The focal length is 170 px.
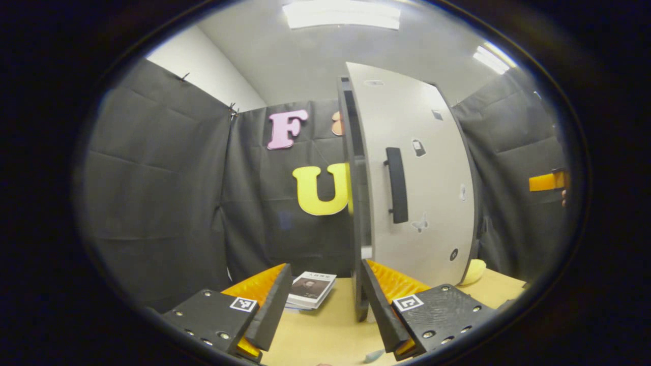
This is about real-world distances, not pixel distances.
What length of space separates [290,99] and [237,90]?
1.114m

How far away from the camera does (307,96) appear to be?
2.470 meters

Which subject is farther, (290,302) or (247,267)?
(247,267)

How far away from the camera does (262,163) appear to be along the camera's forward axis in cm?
102.5

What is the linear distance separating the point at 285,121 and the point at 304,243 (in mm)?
963

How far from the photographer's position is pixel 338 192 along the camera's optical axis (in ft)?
3.077

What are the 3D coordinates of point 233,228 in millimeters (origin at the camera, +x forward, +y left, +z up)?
(915, 598, -328)

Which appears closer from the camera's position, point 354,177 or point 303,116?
point 354,177

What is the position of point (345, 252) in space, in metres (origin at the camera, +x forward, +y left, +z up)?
(0.901, -0.127, -0.470)

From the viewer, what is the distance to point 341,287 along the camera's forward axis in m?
0.699

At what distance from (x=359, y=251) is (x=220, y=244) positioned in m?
0.905

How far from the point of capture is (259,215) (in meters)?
0.953

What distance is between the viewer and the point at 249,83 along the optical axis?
1.931 meters

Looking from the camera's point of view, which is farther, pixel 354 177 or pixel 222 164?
pixel 222 164

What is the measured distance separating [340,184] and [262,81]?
2.359 m

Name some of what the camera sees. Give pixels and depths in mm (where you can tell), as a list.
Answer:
- table (326,330)
- book (312,290): 551 mm
- cabinet (412,173)
- handle (396,185)

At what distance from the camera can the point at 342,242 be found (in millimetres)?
913

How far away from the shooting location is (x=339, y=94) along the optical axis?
17.78 inches
